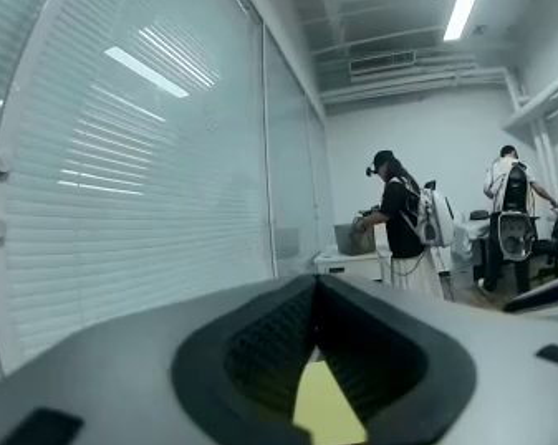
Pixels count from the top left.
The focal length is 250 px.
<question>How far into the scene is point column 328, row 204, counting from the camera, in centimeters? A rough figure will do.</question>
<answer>~288 cm</answer>
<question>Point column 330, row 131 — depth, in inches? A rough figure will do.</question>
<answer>~127 in</answer>
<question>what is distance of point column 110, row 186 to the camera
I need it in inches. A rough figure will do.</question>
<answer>~19 in</answer>
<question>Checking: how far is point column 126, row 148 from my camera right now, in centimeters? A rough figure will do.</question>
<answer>~51 cm</answer>
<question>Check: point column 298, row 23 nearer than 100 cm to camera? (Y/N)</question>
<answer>N</answer>
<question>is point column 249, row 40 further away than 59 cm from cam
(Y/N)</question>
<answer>Y</answer>
